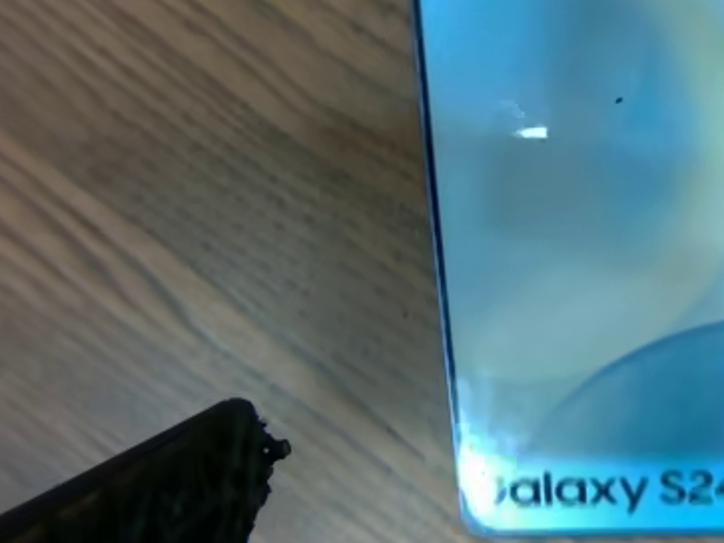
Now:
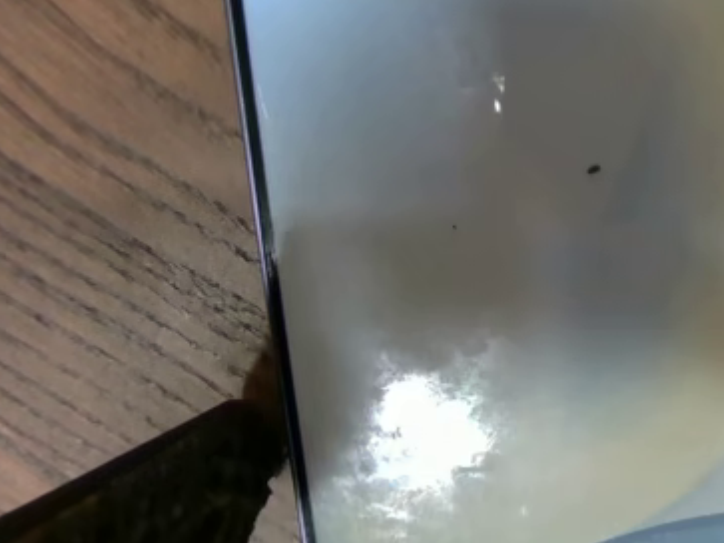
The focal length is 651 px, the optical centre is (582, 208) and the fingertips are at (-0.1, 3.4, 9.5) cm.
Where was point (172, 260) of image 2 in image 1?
[364, 183]
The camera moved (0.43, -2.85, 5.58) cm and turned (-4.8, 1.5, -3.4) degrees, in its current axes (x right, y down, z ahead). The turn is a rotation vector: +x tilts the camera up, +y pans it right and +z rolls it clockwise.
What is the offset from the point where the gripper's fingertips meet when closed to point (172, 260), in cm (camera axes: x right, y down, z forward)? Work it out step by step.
In image 1: (364, 183)
Lens distortion: small
Without the rotation = (364, 183) rotated by (4.8, -1.5, 3.4) degrees = (347, 114)
Shift in x = 347 - 172 = 175 px
Pixels from centre = 347 - 582 = -235 px
Depth = (focal length × move right - pixels from centre × move ahead) / shift = (651 × 0.43 - (-235) × 5.58) / 175 = (279.93 - (-1311.3)) / 175 = 1591.23 / 175 = 9.1 cm
Right of the camera = (x - centre x) × depth / focal length = (172 - 582) × 9.1 / 651 = -5.7 cm
Down from the camera = (y - centre y) × depth / focal length = (260 - 208) × 9.1 / 651 = 0.7 cm
Offset = (right, down, depth) - fingertips = (-5.7, 0.7, 9.1) - (-0.1, 3.4, 9.5) = (-5.6, -2.7, -0.4) cm
Between the fingers? no
